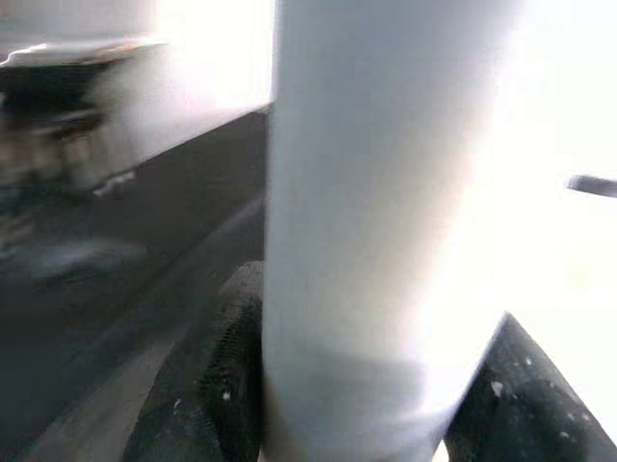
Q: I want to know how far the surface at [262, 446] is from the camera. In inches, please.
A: 2.8
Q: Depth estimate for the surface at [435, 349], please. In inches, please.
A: 2.2
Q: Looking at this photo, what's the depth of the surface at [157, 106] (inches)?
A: 31.4
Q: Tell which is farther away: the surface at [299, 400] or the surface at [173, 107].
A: surface at [173, 107]
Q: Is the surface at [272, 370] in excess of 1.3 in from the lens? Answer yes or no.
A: yes
